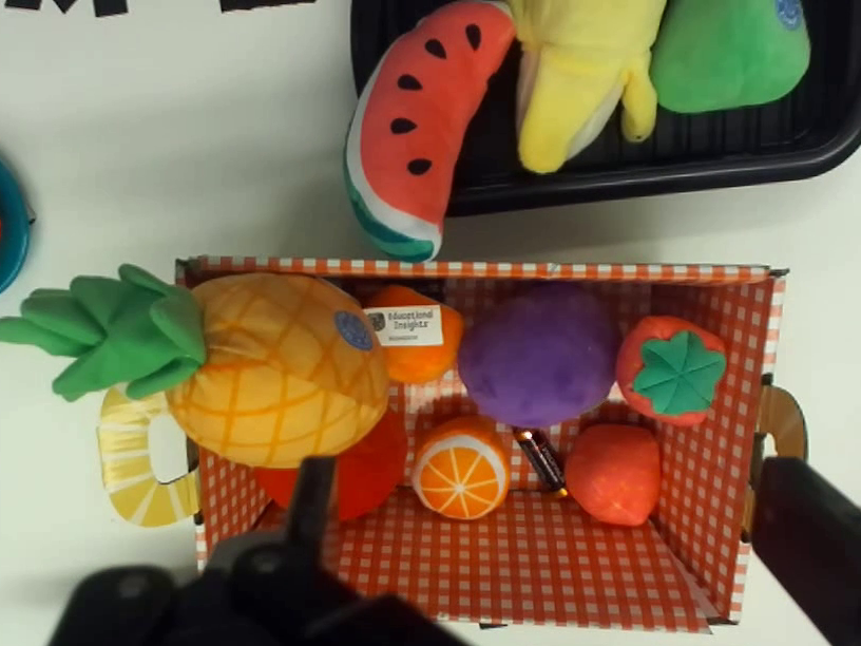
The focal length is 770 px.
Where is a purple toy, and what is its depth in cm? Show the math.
Position in the image: (541, 344)
Opposite edges: (469, 395), (612, 322)
Apparent size = sqrt((612 - 469)^2 + (395 - 322)^2) = 161 px
Real size ≈ 7.9 cm
Distance = focal length * real size / apparent size = 770 * 7.9 / 161 = 37.8 cm
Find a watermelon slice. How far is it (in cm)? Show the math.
Position in the image: (424, 91)
Opposite edges: (360, 99), (464, 136)
Apparent size = sqrt((464 - 360)^2 + (136 - 99)^2) = 110 px
Real size ≈ 4.8 cm
Distance = focal length * real size / apparent size = 770 * 4.8 / 110 = 33.6 cm
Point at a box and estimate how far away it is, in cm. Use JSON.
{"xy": [541, 566], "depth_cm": 41.6}
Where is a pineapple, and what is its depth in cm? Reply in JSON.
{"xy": [255, 349], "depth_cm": 30.1}
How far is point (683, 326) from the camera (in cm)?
36.5
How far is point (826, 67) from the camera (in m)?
0.383
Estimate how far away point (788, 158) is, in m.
0.381
